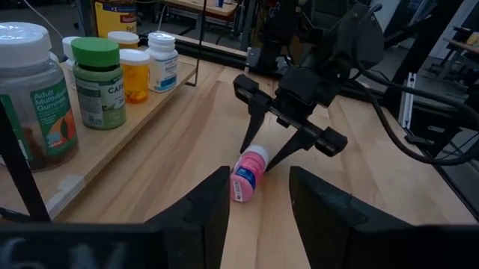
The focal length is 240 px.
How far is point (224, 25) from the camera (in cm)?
356.5
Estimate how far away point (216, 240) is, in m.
0.076
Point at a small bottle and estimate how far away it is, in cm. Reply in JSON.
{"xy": [250, 167], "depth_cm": 29.5}
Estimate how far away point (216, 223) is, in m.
0.074
